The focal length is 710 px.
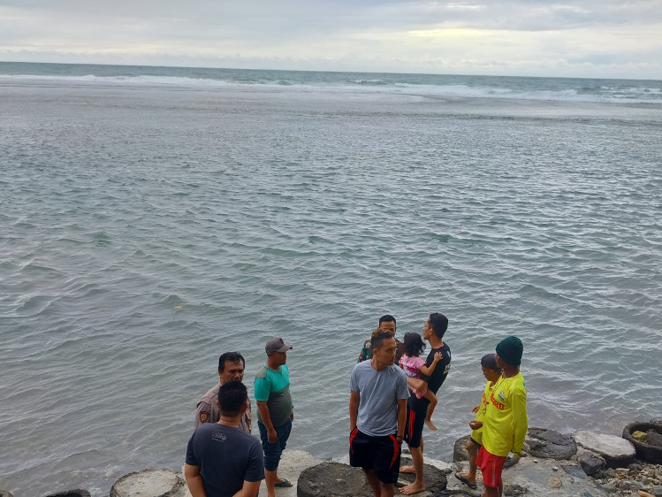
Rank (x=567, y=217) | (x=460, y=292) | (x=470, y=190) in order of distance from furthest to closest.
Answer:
(x=470, y=190), (x=567, y=217), (x=460, y=292)

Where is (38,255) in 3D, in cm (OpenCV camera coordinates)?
(-676, 15, 1620)

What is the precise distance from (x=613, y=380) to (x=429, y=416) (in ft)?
15.8

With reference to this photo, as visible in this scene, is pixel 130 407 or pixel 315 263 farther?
pixel 315 263

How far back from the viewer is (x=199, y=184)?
25.9 m

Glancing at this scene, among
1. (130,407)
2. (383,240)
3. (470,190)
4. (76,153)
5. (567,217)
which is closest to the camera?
(130,407)

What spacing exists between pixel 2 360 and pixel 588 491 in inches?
338

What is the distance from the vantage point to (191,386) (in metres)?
10.3

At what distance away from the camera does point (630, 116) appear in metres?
67.9

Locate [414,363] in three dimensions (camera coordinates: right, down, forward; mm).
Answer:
(825, 1134, 6956)

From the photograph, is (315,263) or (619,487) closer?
(619,487)

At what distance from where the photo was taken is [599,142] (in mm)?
44039

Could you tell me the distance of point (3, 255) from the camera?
16093 mm

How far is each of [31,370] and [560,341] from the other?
8678mm

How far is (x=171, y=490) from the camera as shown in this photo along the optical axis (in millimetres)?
7196

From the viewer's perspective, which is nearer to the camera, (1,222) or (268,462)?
(268,462)

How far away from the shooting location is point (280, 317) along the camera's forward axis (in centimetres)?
1299

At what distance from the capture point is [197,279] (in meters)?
14.9

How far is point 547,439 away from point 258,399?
3885 mm

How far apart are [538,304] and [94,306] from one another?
8587mm

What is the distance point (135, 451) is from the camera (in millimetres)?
8539

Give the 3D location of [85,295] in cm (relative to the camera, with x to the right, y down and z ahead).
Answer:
(-479, 92, 1369)

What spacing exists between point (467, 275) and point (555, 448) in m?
7.77
